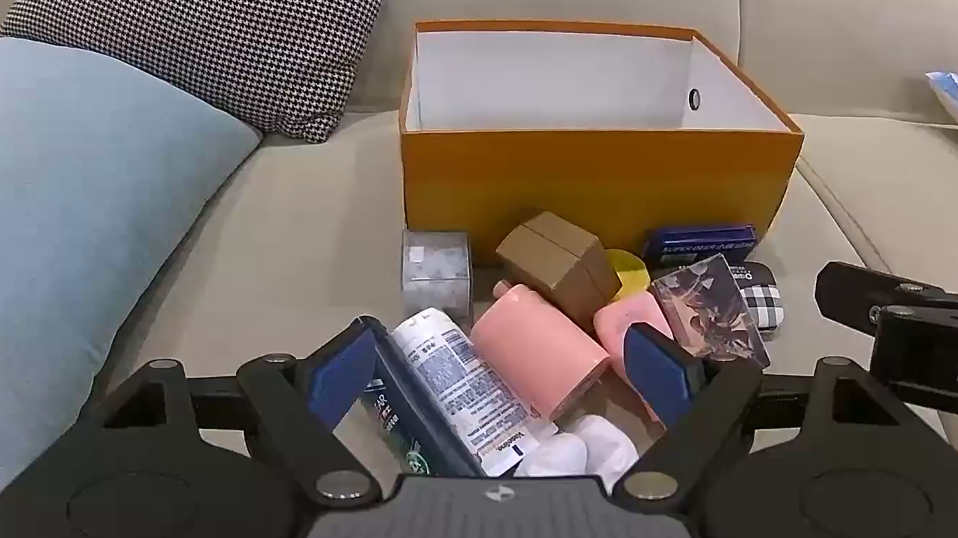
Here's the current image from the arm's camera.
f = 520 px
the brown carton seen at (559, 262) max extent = 7.4cm
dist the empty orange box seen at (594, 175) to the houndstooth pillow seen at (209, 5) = 40.2cm
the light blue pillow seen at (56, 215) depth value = 24.4cm
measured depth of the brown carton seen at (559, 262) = 29.1cm
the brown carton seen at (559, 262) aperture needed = 4.5cm
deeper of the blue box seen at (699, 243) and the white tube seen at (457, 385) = The blue box
